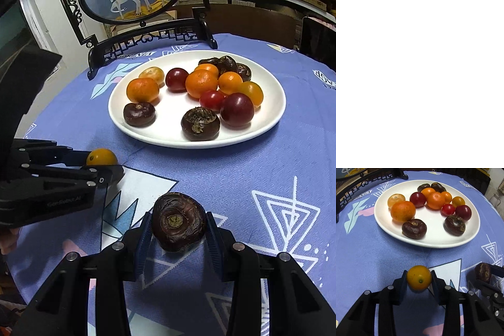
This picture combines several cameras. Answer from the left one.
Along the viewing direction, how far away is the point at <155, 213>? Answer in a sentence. From where the picture was taken, the point at <155, 213> is about 4.4 inches away.
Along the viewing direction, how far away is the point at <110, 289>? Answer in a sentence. From where the picture was taken, the point at <110, 289> is about 1.8 inches away.
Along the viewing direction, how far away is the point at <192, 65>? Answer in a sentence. From where the picture was taken, the point at <192, 65> is about 10.4 inches away.
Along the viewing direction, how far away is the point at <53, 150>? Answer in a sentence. From where the picture was taken, the point at <53, 150> is about 5.4 inches away.
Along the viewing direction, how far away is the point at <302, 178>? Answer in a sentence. From where the picture was taken, the point at <302, 178> is about 5.0 inches away.
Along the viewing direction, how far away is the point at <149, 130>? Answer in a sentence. From where the picture was taken, the point at <149, 130> is about 7.5 inches away.
